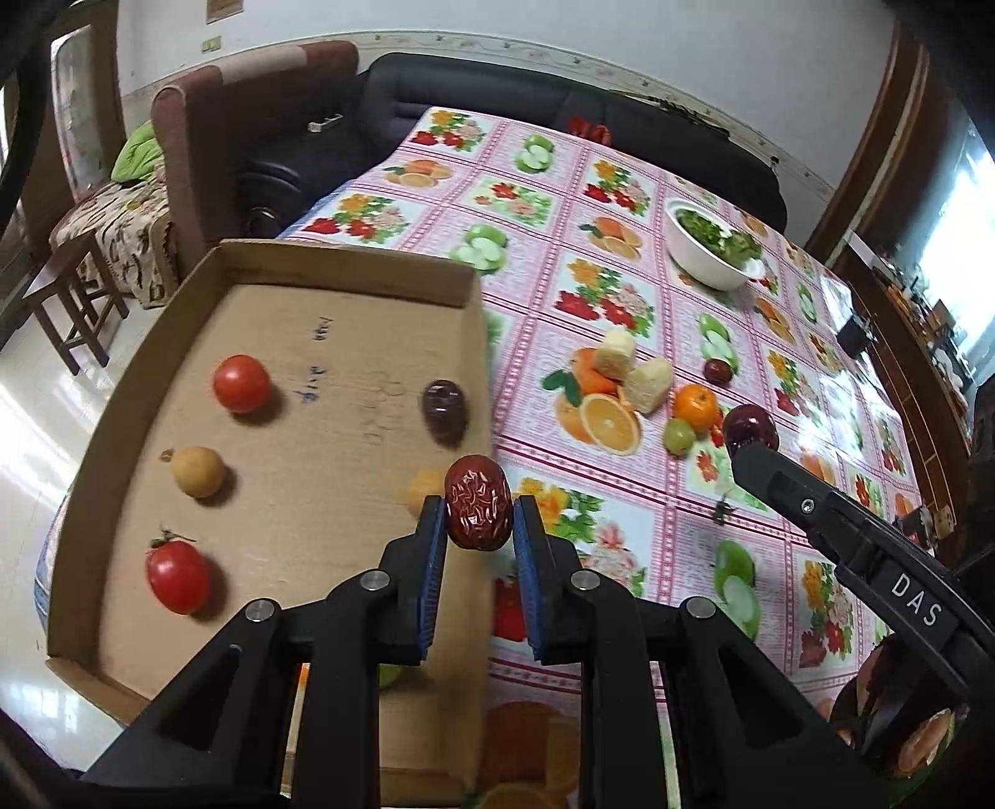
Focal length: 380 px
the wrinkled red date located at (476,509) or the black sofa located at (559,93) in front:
the wrinkled red date
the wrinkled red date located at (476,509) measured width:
0.021 metres
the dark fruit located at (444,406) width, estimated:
0.024 metres
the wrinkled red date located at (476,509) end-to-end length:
0.032 metres
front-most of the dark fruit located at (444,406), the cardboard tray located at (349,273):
the dark fruit
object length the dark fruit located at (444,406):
0.038 metres
